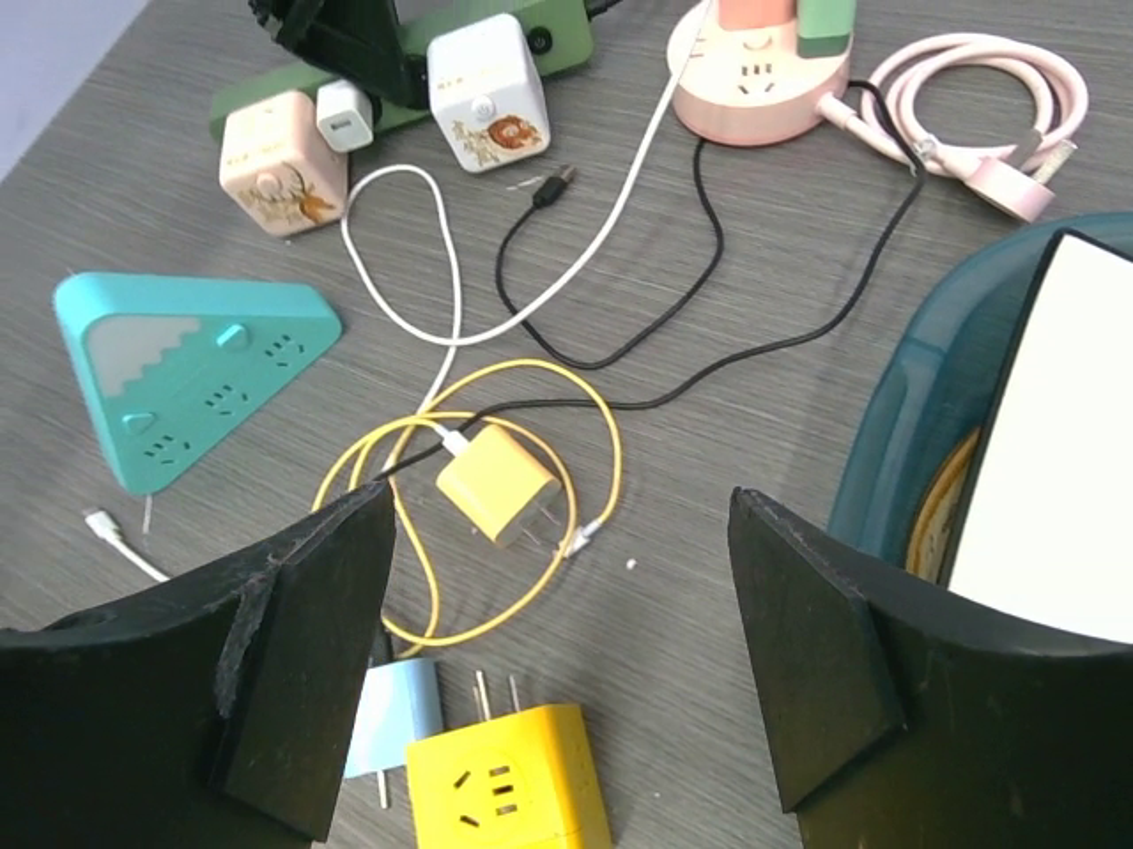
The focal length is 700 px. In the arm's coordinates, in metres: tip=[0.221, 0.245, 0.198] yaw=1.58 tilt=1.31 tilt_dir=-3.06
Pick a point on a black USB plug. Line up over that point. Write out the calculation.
Black USB plug: pixel (556, 184)
Where the gripper would land: (663, 627)
Error right in the image ≈ -0.048 m
Error up in the image ≈ 0.248 m
Image right, in the arm's axes = (cos(yaw), sin(yaw)) = (cos(1.58), sin(1.58)) = (-0.009, 1.000)
Image up, in the arm's axes = (-sin(yaw), cos(yaw)) = (-1.000, -0.009)
Move = error right · image right + error up · image up = -0.048 · (-0.009, 1.000) + 0.248 · (-1.000, -0.009) = (-0.248, -0.050) m
Goal = tip + move = (0.221, 0.245) + (-0.248, -0.050) = (-0.027, 0.195) m
Length of the move = √((-0.248)² + (-0.050)²) = 0.253 m
Lined up before the move (within 0.02 m)? 0.253 ≥ 0.02, so no
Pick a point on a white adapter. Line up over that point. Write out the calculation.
White adapter: pixel (344, 110)
Where the gripper would land: (663, 627)
Error right in the image ≈ -0.162 m
Error up in the image ≈ 0.286 m
Image right, in the arm's axes = (cos(yaw), sin(yaw)) = (cos(1.58), sin(1.58)) = (-0.009, 1.000)
Image up, in the arm's axes = (-sin(yaw), cos(yaw)) = (-1.000, -0.009)
Move = error right · image right + error up · image up = -0.162 · (-0.009, 1.000) + 0.286 · (-1.000, -0.009) = (-0.285, -0.165) m
Goal = tip + move = (0.221, 0.245) + (-0.285, -0.165) = (-0.064, 0.080) m
Length of the move = √((-0.285)² + (-0.165)²) = 0.329 m
Lined up before the move (within 0.02 m)? 0.329 ≥ 0.02, so no
